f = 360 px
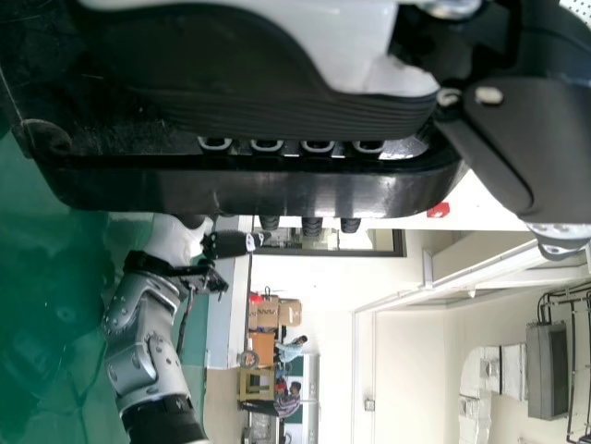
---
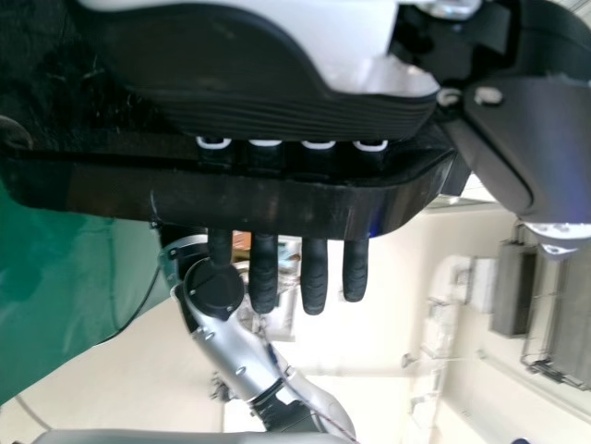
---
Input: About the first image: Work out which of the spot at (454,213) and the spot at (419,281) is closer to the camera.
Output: The spot at (454,213).
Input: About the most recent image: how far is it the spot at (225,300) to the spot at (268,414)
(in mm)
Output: Roughly 138mm.
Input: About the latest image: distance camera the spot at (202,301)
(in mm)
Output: Roughly 358mm.
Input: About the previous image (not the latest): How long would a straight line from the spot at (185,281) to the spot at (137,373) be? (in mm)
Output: Roughly 86mm.
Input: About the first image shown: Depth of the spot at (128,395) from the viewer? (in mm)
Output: Roughly 233mm.
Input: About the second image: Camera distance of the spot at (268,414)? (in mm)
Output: Roughly 363mm.
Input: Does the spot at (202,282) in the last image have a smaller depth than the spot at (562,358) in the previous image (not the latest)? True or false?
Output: True.
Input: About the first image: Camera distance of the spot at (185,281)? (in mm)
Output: Roughly 292mm.
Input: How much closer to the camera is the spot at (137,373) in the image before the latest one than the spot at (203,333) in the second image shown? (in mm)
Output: 127mm.
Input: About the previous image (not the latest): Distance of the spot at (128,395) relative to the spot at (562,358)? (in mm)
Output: Roughly 4094mm.
